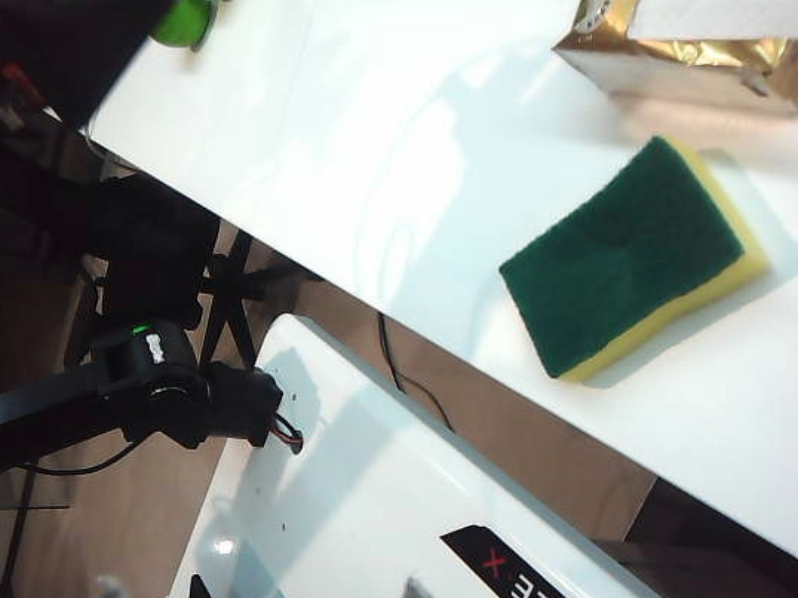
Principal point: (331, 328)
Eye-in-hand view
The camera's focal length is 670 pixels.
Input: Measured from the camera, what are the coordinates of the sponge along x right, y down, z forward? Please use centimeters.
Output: [14.3, -3.8, 29.6]
